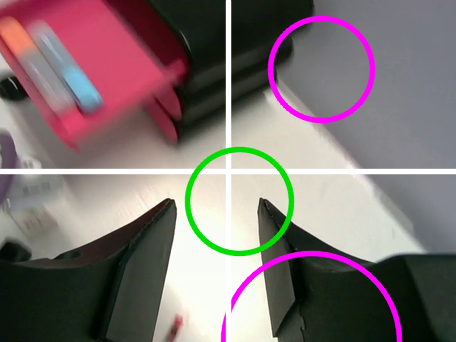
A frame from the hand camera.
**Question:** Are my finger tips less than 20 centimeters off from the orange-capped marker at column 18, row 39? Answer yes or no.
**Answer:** No

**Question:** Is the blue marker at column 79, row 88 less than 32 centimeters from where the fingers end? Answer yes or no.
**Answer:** Yes

